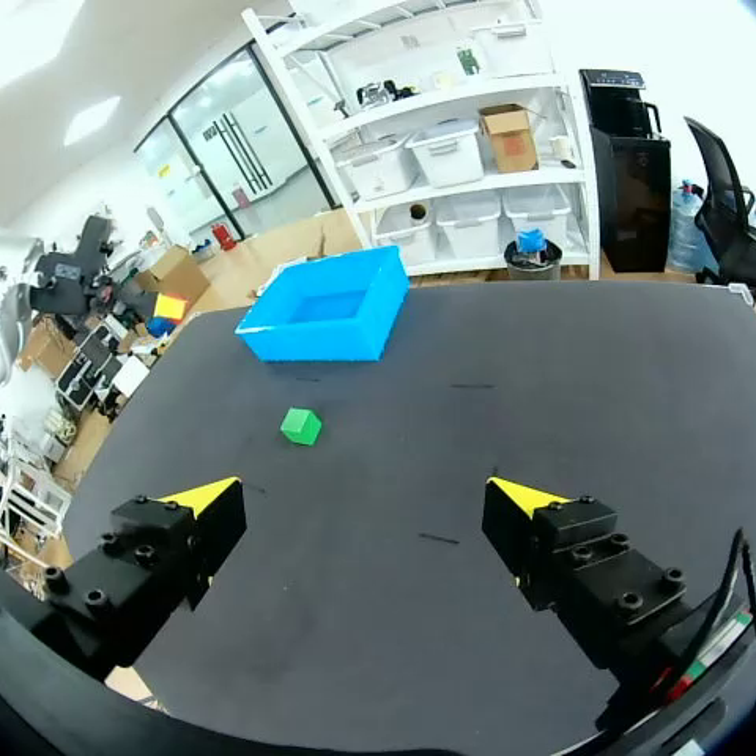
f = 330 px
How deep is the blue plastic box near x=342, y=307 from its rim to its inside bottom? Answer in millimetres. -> 70 millimetres
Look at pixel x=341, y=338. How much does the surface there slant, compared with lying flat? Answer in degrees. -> 87°
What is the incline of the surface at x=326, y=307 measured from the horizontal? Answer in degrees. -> 3°
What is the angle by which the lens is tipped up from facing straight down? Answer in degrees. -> 46°
